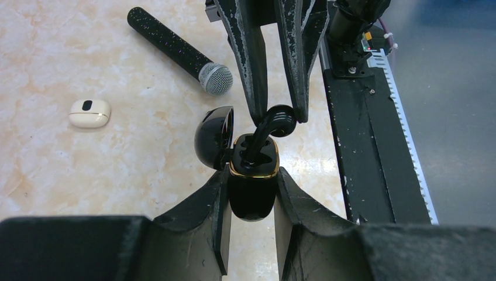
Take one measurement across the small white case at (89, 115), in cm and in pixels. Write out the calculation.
Actual size ≈ 4.3 cm
Opposite edges: (89, 99), (89, 127)
Apparent size = 127 − 99 = 28 px
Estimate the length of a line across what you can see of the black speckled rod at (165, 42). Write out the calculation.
Actual size ≈ 3.7 cm
Opposite edges: (160, 49), (174, 32)
Apparent size = √((174 − 160)² + (49 − 32)²) = 22 px
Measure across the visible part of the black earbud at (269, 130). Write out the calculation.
Actual size ≈ 3.1 cm
Opposite edges: (243, 158), (292, 108)
Apparent size = √((292 − 243)² + (158 − 108)²) = 70 px
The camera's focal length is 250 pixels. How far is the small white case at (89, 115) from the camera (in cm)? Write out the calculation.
Distance from the camera = focal length × actual size / apparent size = 250 × 4.3 / 28 = 38.4 cm
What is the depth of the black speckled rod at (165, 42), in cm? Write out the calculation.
Distance from the camera = focal length × actual size / apparent size = 250 × 3.7 / 22 = 42.0 cm
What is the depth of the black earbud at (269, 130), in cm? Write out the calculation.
Distance from the camera = focal length × actual size / apparent size = 250 × 3.1 / 70 = 11.1 cm
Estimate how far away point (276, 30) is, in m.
0.500
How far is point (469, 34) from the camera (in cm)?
53.4
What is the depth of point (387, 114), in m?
0.430
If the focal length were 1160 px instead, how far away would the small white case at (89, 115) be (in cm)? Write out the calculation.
Distance from the camera = focal length × actual size / apparent size = 1160 × 4.3 / 28 = 178.1 cm
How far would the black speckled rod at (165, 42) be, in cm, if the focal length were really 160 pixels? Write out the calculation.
Distance from the camera = focal length × actual size / apparent size = 160 × 3.7 / 22 = 26.9 cm
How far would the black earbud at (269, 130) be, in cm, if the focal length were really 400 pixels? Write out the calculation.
Distance from the camera = focal length × actual size / apparent size = 400 × 3.1 / 70 = 17.7 cm
